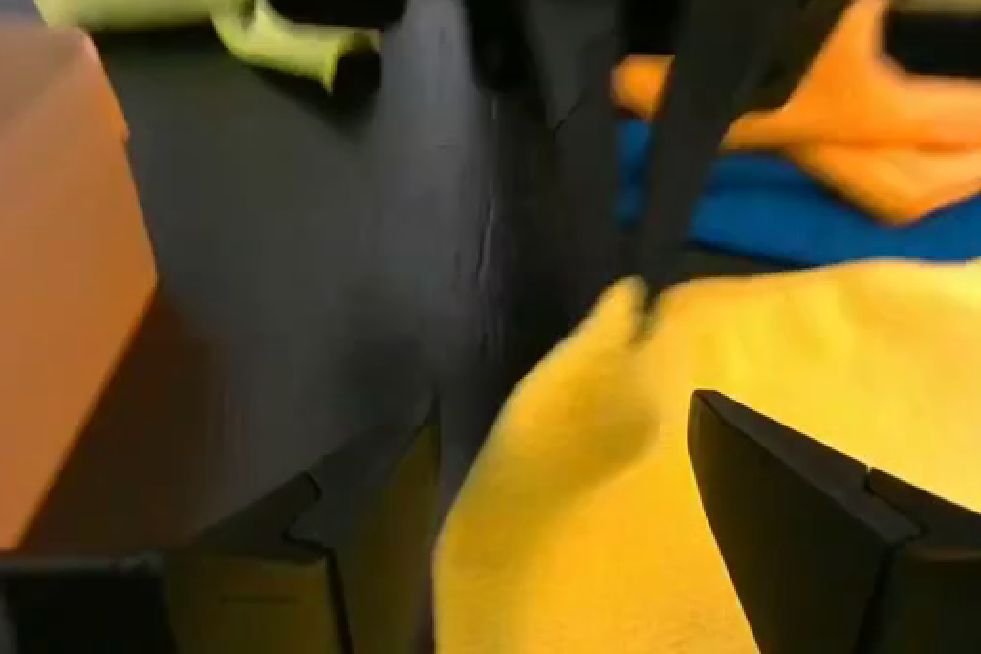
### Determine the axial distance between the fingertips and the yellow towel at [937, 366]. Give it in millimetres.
59 mm.

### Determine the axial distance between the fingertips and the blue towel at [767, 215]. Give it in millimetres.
117 mm.

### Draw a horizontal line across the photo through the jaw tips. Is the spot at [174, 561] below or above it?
Below.

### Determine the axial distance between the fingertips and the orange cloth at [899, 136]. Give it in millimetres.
128 mm.

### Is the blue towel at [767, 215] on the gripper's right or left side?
Right.

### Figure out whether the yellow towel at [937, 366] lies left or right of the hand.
Right.

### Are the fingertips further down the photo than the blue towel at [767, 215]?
Yes.

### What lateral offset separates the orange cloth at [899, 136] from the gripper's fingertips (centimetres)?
Right by 12.6 cm.

